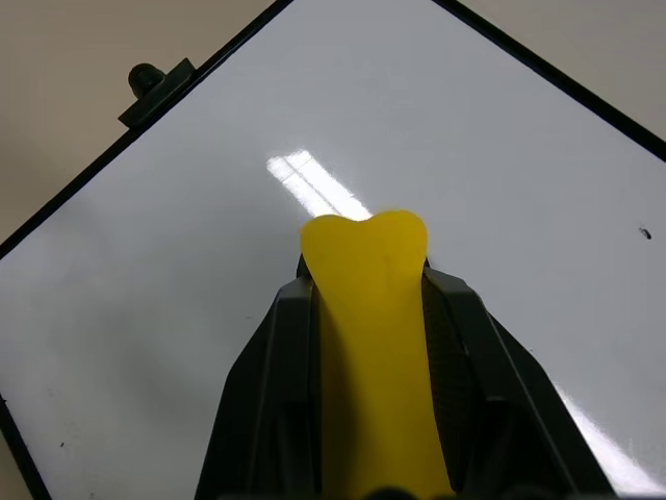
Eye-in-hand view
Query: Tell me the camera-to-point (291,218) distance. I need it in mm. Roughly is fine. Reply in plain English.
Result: The depth of point (291,218) is 129 mm.
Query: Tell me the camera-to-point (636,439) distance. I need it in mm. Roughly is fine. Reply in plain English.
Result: The depth of point (636,439) is 101 mm.
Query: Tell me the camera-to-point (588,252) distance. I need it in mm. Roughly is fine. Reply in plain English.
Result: The depth of point (588,252) is 114 mm.
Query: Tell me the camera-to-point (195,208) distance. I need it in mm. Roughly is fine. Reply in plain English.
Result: The depth of point (195,208) is 134 mm.
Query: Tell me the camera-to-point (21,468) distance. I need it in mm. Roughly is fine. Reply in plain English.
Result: The depth of point (21,468) is 121 mm.
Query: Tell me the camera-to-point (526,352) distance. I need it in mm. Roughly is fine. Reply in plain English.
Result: The depth of point (526,352) is 69 mm.
